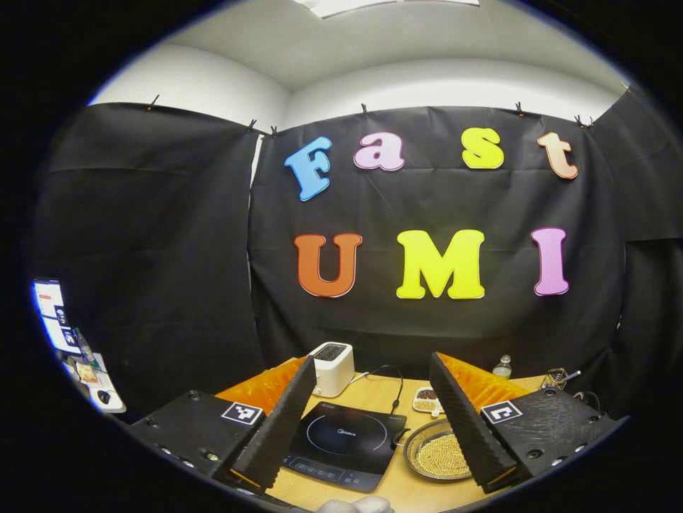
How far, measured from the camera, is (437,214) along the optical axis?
781mm

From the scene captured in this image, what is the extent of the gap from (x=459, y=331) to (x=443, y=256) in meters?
0.331

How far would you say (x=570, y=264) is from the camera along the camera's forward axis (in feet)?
1.729

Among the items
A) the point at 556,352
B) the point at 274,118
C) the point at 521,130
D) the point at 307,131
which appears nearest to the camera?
the point at 556,352

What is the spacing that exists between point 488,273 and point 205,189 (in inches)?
49.22

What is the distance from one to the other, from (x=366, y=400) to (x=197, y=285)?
816mm

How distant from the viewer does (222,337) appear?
2.833ft

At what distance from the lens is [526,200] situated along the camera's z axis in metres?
0.620

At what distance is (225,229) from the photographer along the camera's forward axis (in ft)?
3.149

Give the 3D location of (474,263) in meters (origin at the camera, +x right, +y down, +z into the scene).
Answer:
(0.476, 0.030, 0.720)

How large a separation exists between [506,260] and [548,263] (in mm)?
183

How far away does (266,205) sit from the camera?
3.568 ft

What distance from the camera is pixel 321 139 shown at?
3.257 ft

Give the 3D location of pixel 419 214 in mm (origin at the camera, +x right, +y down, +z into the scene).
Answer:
(291, -181, 811)

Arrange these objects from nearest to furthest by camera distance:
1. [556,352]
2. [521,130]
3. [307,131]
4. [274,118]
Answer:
1. [556,352]
2. [521,130]
3. [307,131]
4. [274,118]

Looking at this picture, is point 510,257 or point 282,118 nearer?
point 510,257

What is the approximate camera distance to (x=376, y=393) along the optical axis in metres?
0.632

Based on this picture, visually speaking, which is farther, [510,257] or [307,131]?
[307,131]

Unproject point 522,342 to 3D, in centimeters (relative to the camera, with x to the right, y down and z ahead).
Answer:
(68.3, 38.3, 61.2)

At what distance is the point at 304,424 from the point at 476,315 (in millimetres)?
708

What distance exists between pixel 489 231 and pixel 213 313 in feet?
3.865

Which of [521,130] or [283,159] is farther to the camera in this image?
[283,159]

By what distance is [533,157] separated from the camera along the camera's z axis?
23.21 inches
